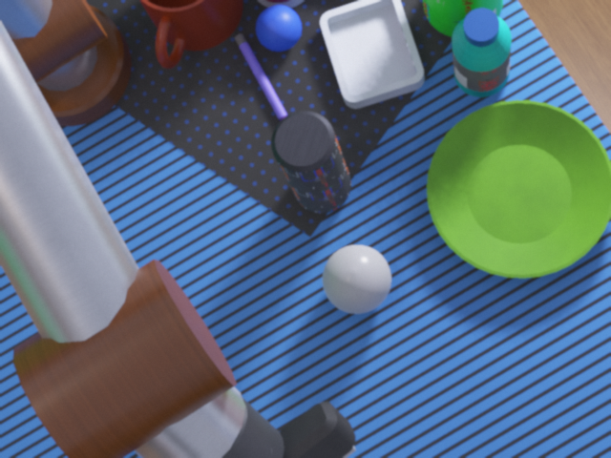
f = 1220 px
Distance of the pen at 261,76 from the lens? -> approx. 45.2 inches
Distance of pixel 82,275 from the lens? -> approx. 26.7 inches
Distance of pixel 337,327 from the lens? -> approx. 42.8 inches
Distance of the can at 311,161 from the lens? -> approx. 38.9 inches
